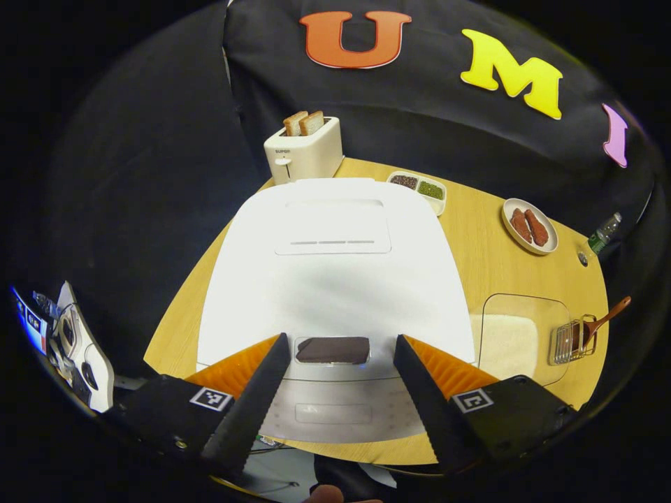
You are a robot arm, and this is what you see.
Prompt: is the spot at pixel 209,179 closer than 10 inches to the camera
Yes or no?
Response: No.

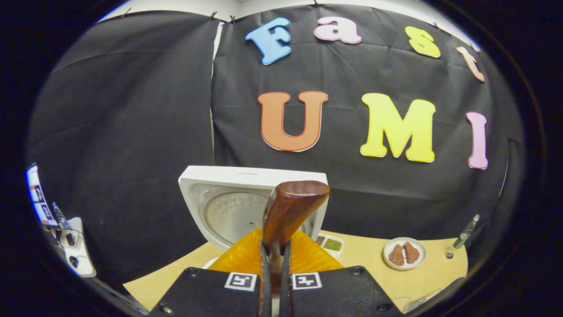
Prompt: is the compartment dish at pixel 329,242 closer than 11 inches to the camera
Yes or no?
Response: No.

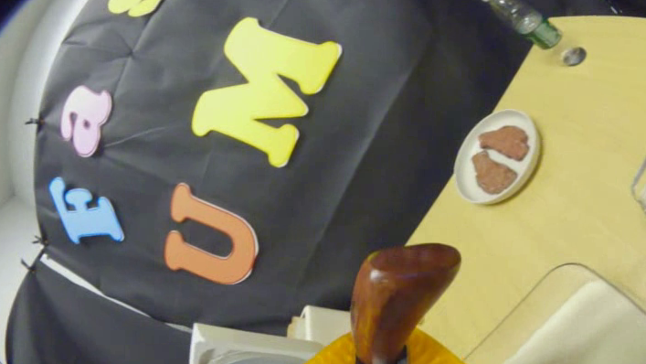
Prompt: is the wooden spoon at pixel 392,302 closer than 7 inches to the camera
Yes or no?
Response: Yes.

